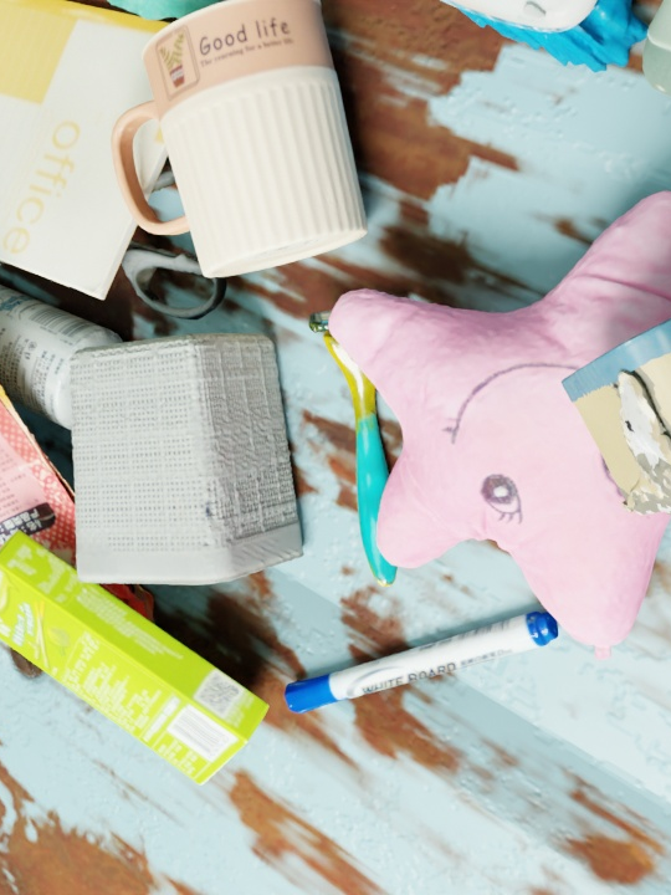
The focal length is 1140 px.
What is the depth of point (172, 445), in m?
0.520
